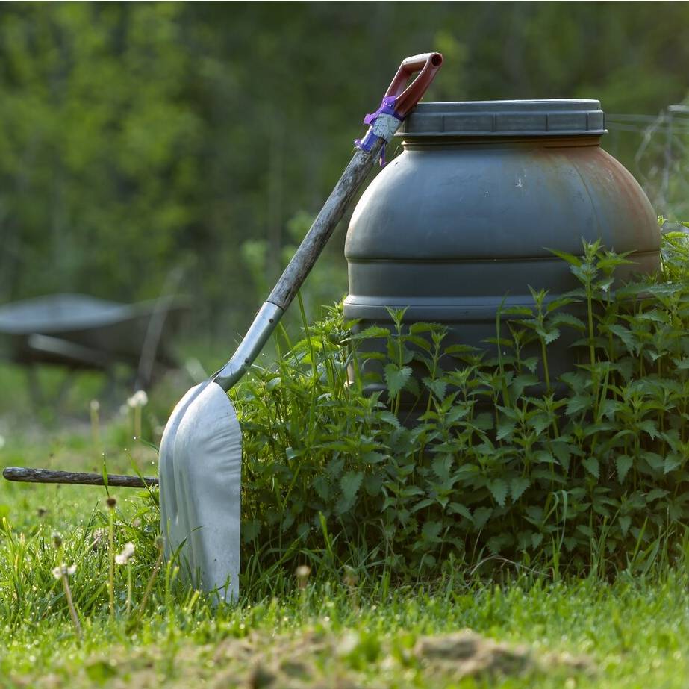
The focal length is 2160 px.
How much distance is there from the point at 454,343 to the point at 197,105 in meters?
30.7

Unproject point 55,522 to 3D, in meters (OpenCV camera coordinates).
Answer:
(-1.00, 0.62, 7.50)

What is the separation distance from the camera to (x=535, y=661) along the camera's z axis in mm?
3855

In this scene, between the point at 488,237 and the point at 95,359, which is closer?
the point at 488,237

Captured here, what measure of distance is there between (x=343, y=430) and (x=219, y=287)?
26870 mm

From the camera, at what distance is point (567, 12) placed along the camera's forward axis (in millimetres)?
32250

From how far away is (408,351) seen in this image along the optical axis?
5879 mm

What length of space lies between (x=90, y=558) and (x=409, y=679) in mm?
2292

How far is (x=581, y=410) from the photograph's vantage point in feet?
18.9

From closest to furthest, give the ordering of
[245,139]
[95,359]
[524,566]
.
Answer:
[524,566] < [95,359] < [245,139]

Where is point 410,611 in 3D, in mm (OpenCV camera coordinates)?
(146, 593, 4793)

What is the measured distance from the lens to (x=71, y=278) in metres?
32.2

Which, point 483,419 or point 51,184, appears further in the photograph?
point 51,184

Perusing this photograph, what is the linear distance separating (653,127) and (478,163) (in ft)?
9.64

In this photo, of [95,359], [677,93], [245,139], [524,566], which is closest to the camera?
[524,566]

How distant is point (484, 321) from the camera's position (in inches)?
231

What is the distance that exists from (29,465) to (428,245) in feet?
17.3

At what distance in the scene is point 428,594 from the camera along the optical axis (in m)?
5.27

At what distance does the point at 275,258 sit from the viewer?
19.5 meters

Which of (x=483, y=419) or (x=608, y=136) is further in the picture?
(x=608, y=136)

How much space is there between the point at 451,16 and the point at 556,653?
97.9 ft

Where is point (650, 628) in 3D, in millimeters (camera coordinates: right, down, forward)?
(627, 581, 4426)

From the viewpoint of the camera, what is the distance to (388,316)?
605 cm
